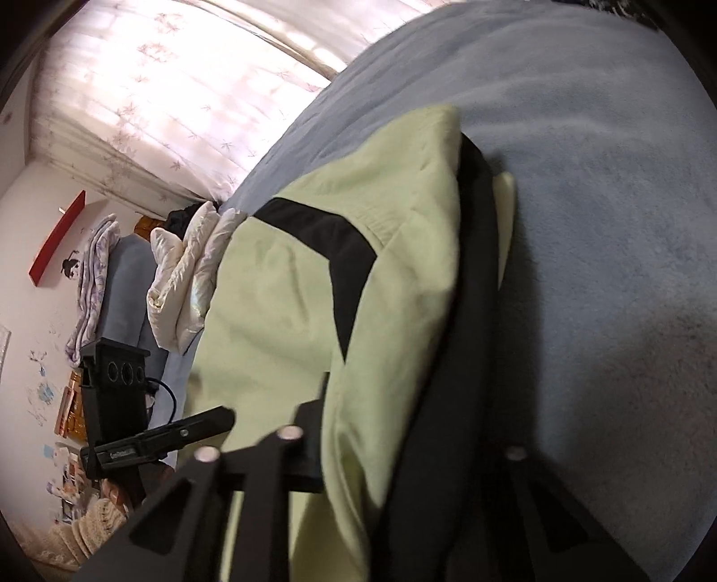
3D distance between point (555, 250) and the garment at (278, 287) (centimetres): 15.4
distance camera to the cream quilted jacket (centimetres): 46.1
